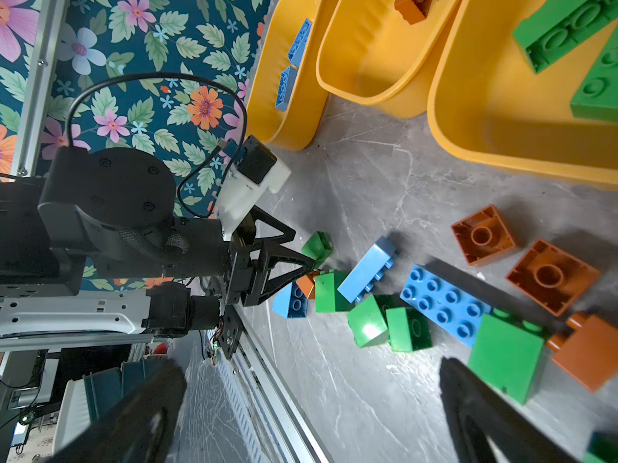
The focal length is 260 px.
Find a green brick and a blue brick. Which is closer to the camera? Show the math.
Green brick: at (509, 343), depth ≈ 15.7 cm
Blue brick: at (452, 307), depth ≈ 19.7 cm
Comparison: 15.7 < 19.7
Closer: green brick
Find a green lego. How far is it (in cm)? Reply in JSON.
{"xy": [566, 21], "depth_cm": 16.9}
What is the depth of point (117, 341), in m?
0.749
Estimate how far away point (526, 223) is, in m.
0.186
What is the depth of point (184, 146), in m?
0.718
